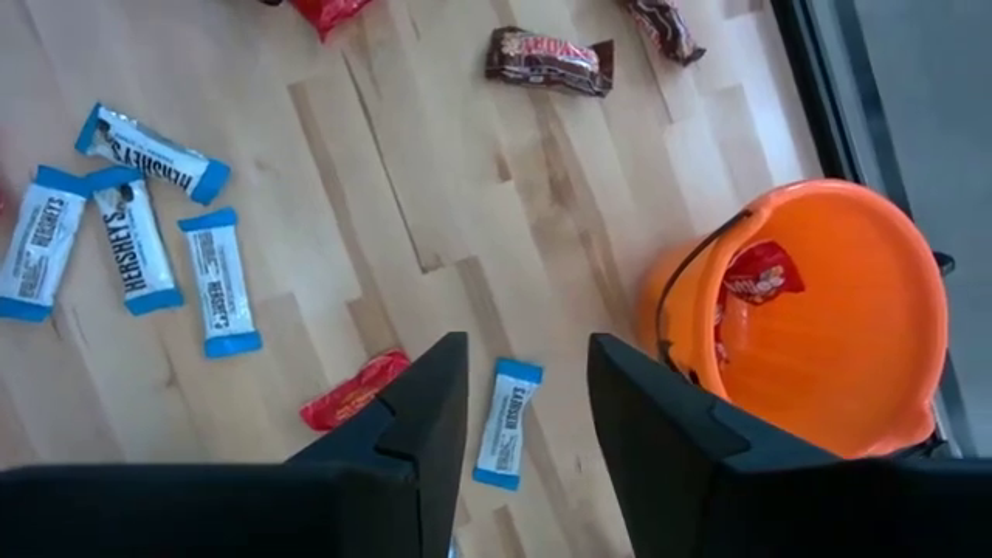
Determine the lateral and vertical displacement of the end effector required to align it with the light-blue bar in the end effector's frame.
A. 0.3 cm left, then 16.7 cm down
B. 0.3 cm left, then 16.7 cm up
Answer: A
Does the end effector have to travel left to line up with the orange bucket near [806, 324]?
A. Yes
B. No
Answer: B
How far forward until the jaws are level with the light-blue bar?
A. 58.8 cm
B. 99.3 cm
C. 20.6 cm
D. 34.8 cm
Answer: C
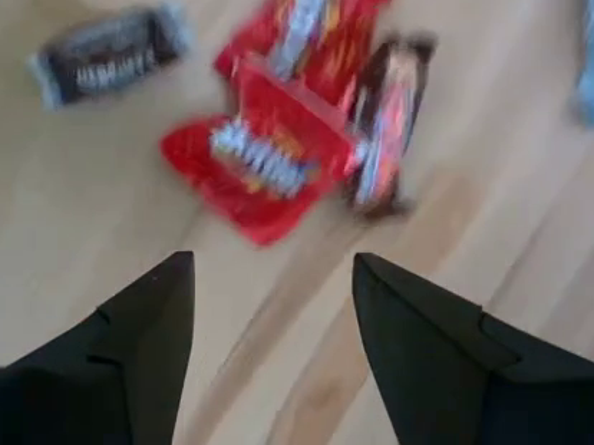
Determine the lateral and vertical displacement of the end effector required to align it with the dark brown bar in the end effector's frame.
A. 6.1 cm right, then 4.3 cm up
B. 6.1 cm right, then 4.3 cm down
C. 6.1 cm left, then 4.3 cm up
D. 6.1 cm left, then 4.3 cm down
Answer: C
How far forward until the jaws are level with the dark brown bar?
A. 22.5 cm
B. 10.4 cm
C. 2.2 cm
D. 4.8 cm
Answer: B
